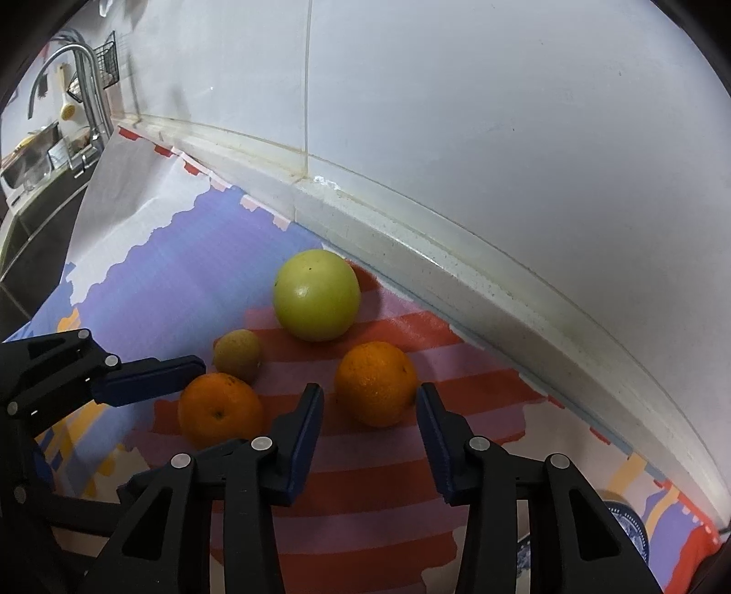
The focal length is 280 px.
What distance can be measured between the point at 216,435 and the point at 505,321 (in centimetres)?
15.0

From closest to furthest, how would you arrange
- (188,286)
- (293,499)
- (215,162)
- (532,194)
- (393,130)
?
(293,499) → (532,194) → (393,130) → (188,286) → (215,162)

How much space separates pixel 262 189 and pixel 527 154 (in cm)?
18.7

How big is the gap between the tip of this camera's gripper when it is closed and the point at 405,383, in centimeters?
1.9

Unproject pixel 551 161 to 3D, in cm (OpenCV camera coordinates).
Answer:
(7.3, -6.2, 8.4)

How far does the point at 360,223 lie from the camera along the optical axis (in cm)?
16.0

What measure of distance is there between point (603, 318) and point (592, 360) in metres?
0.026

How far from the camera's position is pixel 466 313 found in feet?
0.502

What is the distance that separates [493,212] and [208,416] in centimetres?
15.7

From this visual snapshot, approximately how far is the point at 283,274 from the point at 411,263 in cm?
7.1

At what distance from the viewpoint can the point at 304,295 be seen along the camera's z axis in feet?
0.433

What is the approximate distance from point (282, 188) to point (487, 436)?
20.8 cm

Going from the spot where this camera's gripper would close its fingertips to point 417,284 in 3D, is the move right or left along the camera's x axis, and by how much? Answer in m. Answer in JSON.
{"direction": "right", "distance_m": 0.027}

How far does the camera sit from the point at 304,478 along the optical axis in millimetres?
75

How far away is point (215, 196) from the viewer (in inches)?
8.50

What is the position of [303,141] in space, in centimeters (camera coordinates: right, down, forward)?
(-4.4, -11.5, 15.8)

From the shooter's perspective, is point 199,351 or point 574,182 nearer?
point 574,182

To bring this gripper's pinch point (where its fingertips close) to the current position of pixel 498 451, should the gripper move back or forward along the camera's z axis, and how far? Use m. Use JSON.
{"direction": "back", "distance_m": 0.059}

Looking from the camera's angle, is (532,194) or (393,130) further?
(393,130)

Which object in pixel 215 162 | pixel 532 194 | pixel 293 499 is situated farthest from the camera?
pixel 215 162

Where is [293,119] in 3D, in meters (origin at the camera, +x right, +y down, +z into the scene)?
(-0.051, -0.129, 0.148)

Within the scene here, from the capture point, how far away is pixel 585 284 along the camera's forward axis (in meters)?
0.107

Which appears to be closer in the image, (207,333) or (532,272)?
(532,272)

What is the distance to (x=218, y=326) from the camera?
0.510ft

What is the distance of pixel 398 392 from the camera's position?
0.116 metres

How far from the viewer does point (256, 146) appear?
7.26 inches

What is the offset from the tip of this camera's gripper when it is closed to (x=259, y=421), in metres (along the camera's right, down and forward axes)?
(-0.050, 0.012, -0.016)
